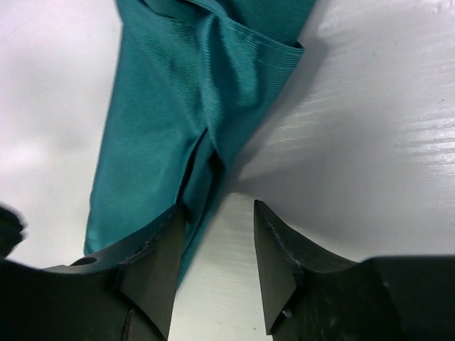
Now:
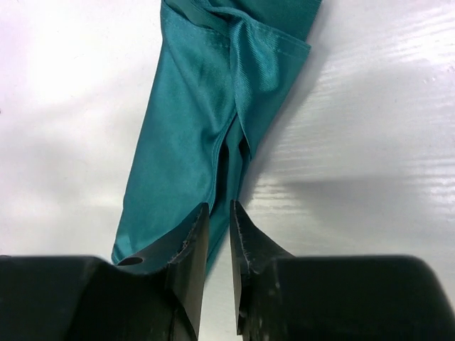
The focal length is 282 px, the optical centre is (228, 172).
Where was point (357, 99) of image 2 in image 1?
[357, 44]
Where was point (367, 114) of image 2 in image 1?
[370, 63]
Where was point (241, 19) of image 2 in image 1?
moved
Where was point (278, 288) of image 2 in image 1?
on the gripper
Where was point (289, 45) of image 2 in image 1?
moved
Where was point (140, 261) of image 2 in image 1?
on the gripper
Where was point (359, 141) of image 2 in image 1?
[361, 101]
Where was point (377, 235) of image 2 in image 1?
[386, 219]
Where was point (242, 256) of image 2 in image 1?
on the gripper
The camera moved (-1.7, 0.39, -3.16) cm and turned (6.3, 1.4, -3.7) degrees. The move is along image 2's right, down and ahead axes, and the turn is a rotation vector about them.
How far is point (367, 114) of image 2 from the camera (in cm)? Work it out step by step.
Same point in image 1: (370, 63)
Lens distortion: small
With the camera's turn undone = (370, 63) rotated by (-6.3, -1.4, 3.7) degrees = (362, 107)
Parallax in y = 107 − 114 = -7 px, too small to triangulate
Depth by eye ≈ 13.7 cm
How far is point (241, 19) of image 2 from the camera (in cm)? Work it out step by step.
Same point in image 1: it moved, so can't triangulate
Depth by eye ≈ 13.7 cm
